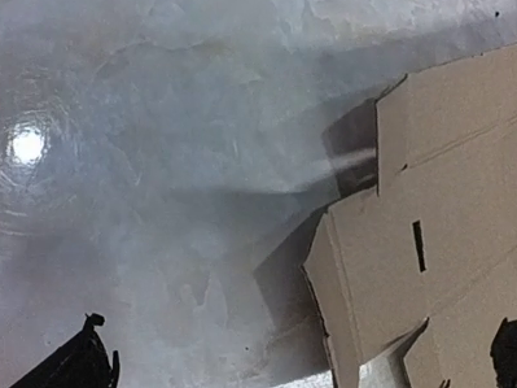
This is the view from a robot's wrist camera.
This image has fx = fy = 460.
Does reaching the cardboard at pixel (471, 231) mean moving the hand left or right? Right.
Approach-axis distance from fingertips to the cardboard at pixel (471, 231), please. ~14.1 centimeters.
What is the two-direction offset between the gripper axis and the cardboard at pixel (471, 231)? Right by 10.5 centimeters, down by 8.1 centimeters.
